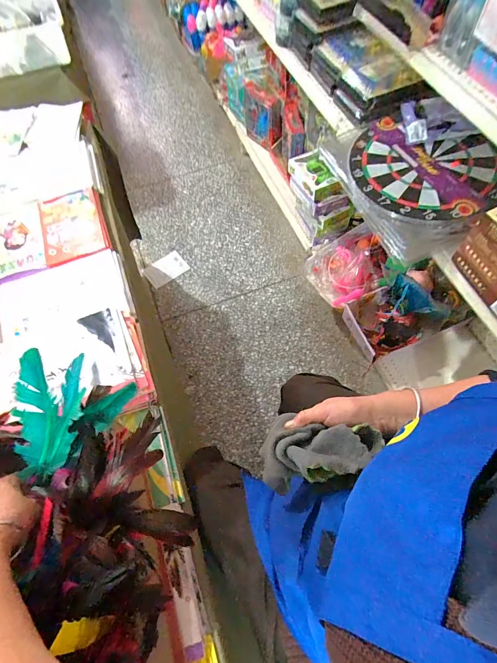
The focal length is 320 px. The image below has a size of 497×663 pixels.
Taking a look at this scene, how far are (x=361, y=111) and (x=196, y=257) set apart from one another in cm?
83.3

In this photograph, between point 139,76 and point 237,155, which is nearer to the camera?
point 237,155

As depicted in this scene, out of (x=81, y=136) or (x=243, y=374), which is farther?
(x=243, y=374)

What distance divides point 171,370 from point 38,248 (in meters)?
0.590

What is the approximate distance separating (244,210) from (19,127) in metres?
0.936

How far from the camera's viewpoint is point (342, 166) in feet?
2.669

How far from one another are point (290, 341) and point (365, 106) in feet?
2.424

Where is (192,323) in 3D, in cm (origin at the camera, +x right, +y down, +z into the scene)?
(-22.6, -1.2, 133.7)

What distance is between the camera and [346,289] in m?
1.160

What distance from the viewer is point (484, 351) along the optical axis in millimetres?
1044

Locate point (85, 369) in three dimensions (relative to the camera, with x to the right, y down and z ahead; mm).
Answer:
(-291, 75, 579)

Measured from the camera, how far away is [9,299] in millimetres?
698

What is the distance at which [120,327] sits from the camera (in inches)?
24.55

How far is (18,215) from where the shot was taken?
32.16 inches

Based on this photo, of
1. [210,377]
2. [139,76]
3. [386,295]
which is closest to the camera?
[386,295]

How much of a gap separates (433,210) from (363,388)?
2.165 ft

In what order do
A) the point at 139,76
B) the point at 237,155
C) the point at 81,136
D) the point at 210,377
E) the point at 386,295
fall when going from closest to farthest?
the point at 81,136 → the point at 386,295 → the point at 210,377 → the point at 237,155 → the point at 139,76

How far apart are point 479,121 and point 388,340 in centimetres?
59.7

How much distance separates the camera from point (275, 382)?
120.9cm

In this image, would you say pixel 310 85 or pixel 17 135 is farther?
pixel 310 85

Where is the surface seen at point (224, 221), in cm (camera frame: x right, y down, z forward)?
(-10.8, -49.3, 162.4)

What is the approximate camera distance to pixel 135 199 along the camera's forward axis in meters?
1.647

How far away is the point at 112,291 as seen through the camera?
690mm
